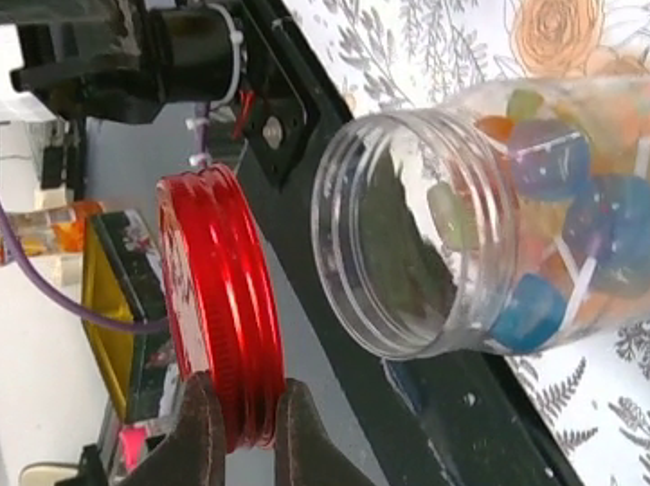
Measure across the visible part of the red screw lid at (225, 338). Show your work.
True size ≈ 5.7 cm
Endpoints: (199, 168), (242, 445)
Size in pixels = √((242 − 199)² + (445 − 168)²) = 280 px
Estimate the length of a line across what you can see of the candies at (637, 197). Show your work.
True size ≈ 6.6 cm
Endpoints: (630, 80), (646, 316)
Size in pixels = √((646 − 630)² + (316 − 80)²) = 237 px
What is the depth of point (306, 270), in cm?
46.3
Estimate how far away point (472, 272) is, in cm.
15.6
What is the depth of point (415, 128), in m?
0.166
